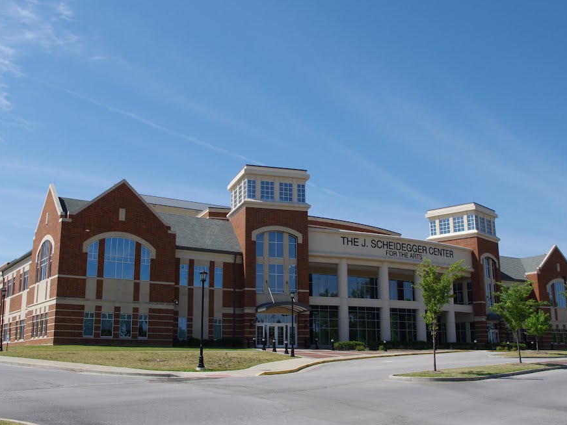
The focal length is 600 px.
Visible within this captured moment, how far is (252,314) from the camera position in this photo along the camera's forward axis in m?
52.4

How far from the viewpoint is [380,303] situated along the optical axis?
2354 inches

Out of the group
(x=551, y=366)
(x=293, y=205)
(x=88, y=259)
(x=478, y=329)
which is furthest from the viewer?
(x=478, y=329)

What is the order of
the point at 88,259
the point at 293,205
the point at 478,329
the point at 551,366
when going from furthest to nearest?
the point at 478,329
the point at 293,205
the point at 88,259
the point at 551,366

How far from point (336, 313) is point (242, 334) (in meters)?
10.9

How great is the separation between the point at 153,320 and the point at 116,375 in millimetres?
23538

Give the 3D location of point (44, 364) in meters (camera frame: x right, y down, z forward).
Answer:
(-11.32, 7.22, 28.56)

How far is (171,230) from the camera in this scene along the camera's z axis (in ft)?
167

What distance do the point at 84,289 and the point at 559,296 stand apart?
201 feet

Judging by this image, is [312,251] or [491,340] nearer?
[312,251]

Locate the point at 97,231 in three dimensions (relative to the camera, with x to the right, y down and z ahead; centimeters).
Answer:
(-1450, 149, 4693)

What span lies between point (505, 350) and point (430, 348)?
6.94m

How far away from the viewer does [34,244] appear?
52584 mm

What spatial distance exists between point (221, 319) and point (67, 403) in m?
37.1

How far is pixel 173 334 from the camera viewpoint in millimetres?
49927

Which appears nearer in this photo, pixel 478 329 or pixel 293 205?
pixel 293 205

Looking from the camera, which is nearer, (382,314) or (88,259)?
(88,259)

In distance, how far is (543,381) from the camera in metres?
26.8

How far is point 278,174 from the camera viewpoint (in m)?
55.5

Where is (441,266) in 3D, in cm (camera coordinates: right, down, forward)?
(1682, 570, 6444)

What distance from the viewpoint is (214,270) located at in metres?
52.8

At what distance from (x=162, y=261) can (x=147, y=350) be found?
1190 centimetres

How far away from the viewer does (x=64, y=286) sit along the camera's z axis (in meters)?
45.1
